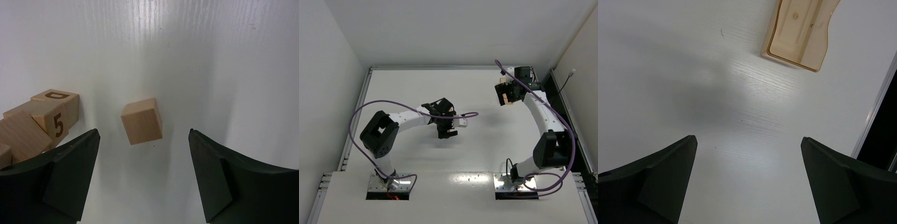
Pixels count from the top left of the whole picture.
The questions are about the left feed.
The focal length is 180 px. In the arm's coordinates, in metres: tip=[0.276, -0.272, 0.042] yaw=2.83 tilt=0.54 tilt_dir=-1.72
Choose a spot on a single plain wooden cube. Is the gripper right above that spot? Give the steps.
Single plain wooden cube: at (141, 120)
Spot straight below the gripper: (144, 131)
Offset right in the image ≈ -0.002 m
Offset up in the image ≈ 0.010 m
Image right, in the arm's axes = (cos(yaw), sin(yaw)) = (cos(2.83), sin(2.83)) = (-0.952, 0.307)
Image up, in the arm's axes = (-sin(yaw), cos(yaw)) = (-0.307, -0.952)
Move = offset right * image right + offset up * image up = -0.002 * (-0.952, 0.307) + 0.010 * (-0.307, -0.952) = (-0.001, -0.010) m
Target = tip + move = (0.276, -0.272) + (-0.001, -0.010) = (0.275, -0.282) m
Length of the move = sqrt((-0.001)^2 + (-0.010)^2) = 0.010 m
Lined up (within 0.02 m)? 0.010 < 0.02, so yes
